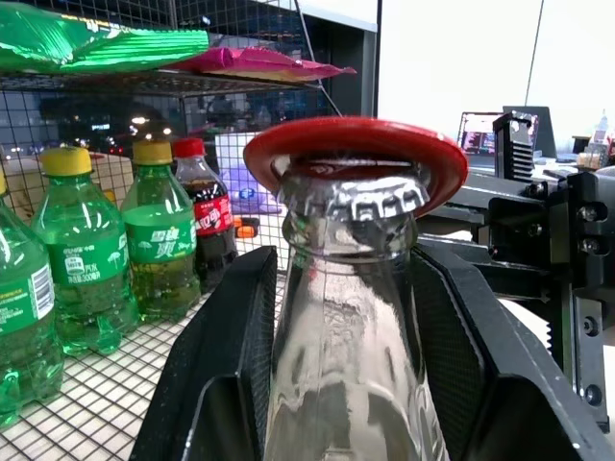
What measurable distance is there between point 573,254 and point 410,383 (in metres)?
0.07

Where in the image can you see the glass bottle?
[351, 327]

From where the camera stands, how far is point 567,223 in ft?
0.39

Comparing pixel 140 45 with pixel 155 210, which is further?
pixel 155 210

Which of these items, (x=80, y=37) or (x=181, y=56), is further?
(x=181, y=56)

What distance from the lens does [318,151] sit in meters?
0.07

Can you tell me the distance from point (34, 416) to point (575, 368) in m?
0.30

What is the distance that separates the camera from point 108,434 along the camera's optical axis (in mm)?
229

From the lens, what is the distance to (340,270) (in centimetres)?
8.0

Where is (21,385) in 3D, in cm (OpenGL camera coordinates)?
(-17.8, -9.7, -23.3)

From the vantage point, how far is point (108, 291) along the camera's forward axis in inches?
11.35

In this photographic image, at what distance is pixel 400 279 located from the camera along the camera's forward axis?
0.268 feet

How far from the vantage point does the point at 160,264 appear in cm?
32.4

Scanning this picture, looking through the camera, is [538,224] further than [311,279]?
Yes

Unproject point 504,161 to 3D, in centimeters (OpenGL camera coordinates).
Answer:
(7.8, 2.7, -15.1)

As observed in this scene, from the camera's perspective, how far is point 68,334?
0.935ft

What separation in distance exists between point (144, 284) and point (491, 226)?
289mm

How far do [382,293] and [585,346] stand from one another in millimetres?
83
